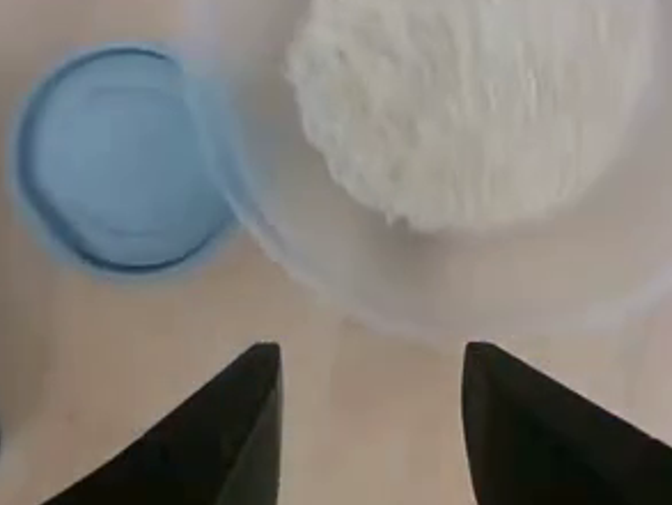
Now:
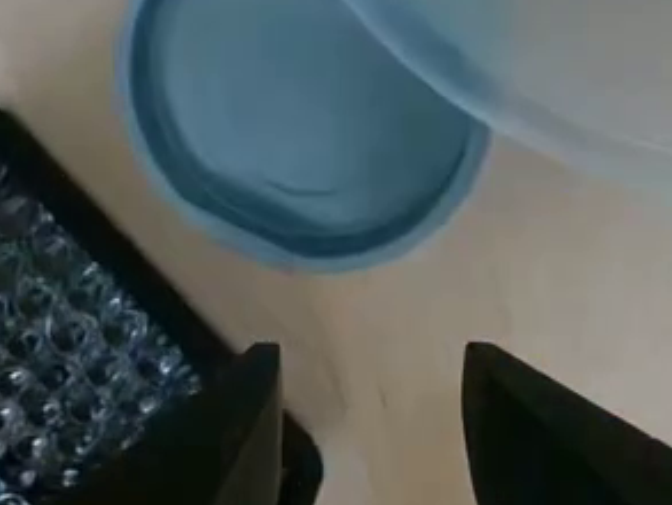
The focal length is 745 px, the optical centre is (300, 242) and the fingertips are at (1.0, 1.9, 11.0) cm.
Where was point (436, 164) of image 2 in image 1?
[190, 239]
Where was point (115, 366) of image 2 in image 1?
out of view
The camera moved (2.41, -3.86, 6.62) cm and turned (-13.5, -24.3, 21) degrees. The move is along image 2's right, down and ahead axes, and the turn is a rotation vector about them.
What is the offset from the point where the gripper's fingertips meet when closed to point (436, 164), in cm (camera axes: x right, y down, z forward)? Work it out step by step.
Same point in image 1: (190, 239)
Lens distortion: small
Corrected for the turn = (190, 239) rotated by (13.5, 24.3, -21) degrees = (480, 41)
Shift in y = 41 - 164 = -123 px
Pixels from centre = 41 - 242 = -201 px
Depth = (focal length × move down - pixels from centre × move ahead) / shift = (745 × (-3.86) - (-201) × 6.62) / (-123) = (-2875.7 - (-1330.62)) / (-123) = -1545.08 / (-123) = 12.6 cm
Right of the camera = (x - centre x) × depth / focal length = (436 - 300) × 12.6 / 745 = 2.3 cm
Down from the camera = (y - centre y) × depth / focal length = (164 - 242) × 12.6 / 745 = -1.3 cm
Offset = (right, down, depth) - fingertips = (2.3, -1.3, 12.6) - (1.0, 1.9, 11.0) = (1.3, -3.2, 1.6) cm
Would the fingertips close on that exact spot? no
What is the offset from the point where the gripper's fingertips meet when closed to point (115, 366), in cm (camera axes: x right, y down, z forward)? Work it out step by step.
Same point in image 1: out of view, so can't triangulate
Estimated depth ≈ 16.6 cm
Right of the camera = (x - centre x) × depth / focal length = (115 - 300) × 16.6 / 745 = -4.1 cm
Down from the camera = (y - centre y) × depth / focal length = (366 - 242) × 16.6 / 745 = 2.8 cm
Offset = (right, down, depth) - fingertips = (-4.1, 2.8, 16.6) - (1.0, 1.9, 11.0) = (-5.1, 0.9, 5.6) cm
Would the fingertips close on that exact spot? no
